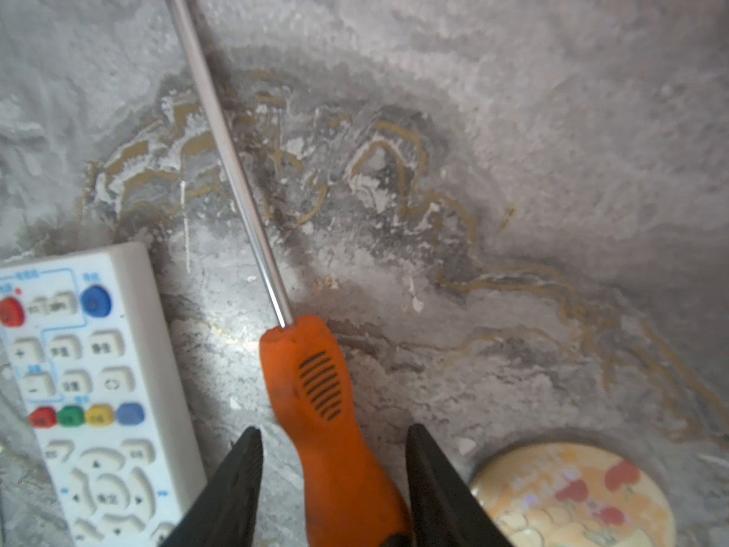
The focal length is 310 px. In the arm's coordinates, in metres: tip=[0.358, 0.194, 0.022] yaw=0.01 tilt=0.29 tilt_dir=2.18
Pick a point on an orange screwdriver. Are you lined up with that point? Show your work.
Orange screwdriver: pixel (353, 500)
Going straight down, the gripper lands at: (329, 443)
Gap right in the image ≈ 0.010 m
Gap up in the image ≈ 0.002 m
Image right, in the arm's axes = (cos(yaw), sin(yaw)) = (cos(0.01), sin(0.01)) = (1.000, 0.010)
Image up, in the arm's axes = (-sin(yaw), cos(yaw)) = (-0.010, 1.000)
Move = gap right × image right + gap up × image up = 0.010 × (1.000, 0.010) + 0.002 × (-0.010, 1.000) = (0.010, 0.002) m
Goal = tip + move = (0.358, 0.194) + (0.010, 0.002) = (0.368, 0.196) m
Length of the move = √(0.010² + 0.002²) = 0.010 m
Lined up (within 0.02 m)? 0.010 < 0.02, so yes
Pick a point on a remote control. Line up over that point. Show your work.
Remote control: pixel (74, 306)
Going straight down, the gripper lands at: (329, 443)
Gap right in the image ≈ -0.070 m
Gap up in the image ≈ 0.042 m
Image right, in the arm's axes = (cos(yaw), sin(yaw)) = (cos(0.01), sin(0.01)) = (1.000, 0.010)
Image up, in the arm's axes = (-sin(yaw), cos(yaw)) = (-0.010, 1.000)
Move = gap right × image right + gap up × image up = -0.070 × (1.000, 0.010) + 0.042 × (-0.010, 1.000) = (-0.070, 0.041) m
Goal = tip + move = (0.358, 0.194) + (-0.070, 0.041) = (0.288, 0.235) m
Length of the move = √((-0.070)² + 0.041²) = 0.081 m
Lined up before moving (within 0.02 m)? 0.081 ≥ 0.02, so no
